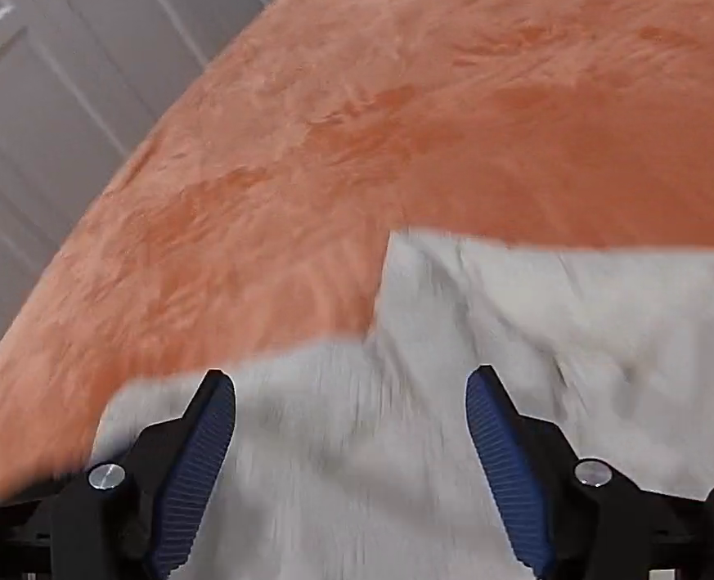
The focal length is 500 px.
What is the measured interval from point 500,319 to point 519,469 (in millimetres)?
218

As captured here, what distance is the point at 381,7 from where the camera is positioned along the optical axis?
2.156ft

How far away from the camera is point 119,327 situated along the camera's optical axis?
44.7 cm

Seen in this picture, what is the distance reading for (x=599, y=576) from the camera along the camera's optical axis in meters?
0.056

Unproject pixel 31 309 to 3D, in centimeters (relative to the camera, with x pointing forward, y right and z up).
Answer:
(52.8, -40.1, -3.3)

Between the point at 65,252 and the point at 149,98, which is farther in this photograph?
the point at 149,98

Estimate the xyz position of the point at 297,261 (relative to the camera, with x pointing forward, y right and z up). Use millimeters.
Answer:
(416, -50, 24)

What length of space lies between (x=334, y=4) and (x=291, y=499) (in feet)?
2.429

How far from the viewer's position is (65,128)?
3.568 feet

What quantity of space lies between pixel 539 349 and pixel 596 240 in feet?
0.332

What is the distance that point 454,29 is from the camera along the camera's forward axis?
0.548m

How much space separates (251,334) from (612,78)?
40.1 cm

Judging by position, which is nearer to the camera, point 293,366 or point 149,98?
point 293,366

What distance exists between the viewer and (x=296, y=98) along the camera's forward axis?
0.574 metres

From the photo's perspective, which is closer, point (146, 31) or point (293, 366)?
point (293, 366)

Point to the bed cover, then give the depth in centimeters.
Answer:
[510, 107], 42.9 centimeters

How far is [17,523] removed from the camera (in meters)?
0.068

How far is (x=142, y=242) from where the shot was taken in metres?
0.512

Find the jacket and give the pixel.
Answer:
(593, 326)
